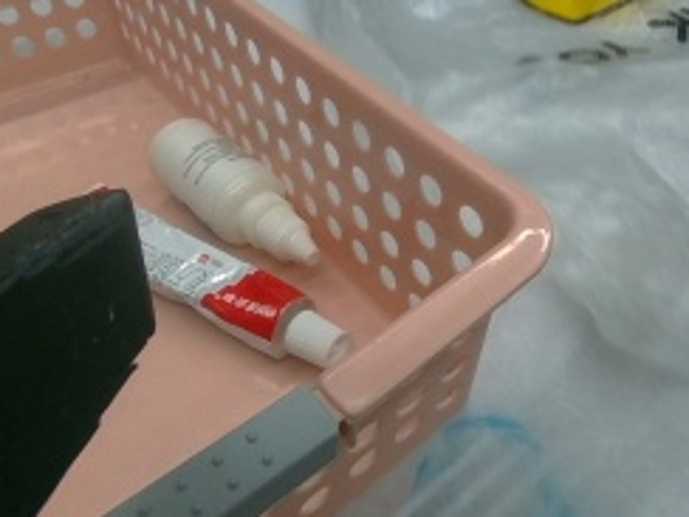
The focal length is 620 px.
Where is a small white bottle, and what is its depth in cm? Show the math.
Position in the image: (216, 176)
Endpoints: (210, 228), (264, 170)
Size in the image = sqrt((264 - 210)**2 + (228 - 170)**2) = 79 px
Actual size ~ 2.8 cm
Depth = focal length * actual size / size in the image = 620 * 2.8 / 79 = 22.0 cm
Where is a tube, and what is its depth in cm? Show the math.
Position in the image: (238, 298)
Endpoints: (216, 323), (249, 267)
Size in the image = sqrt((249 - 216)**2 + (323 - 267)**2) = 65 px
Actual size ~ 2.1 cm
Depth = focal length * actual size / size in the image = 620 * 2.1 / 65 = 20.0 cm
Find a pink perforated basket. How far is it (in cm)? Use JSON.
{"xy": [7, 86], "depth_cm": 28.9}
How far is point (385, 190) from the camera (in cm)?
17.7
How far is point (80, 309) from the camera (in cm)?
6.9
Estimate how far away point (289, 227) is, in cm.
21.3
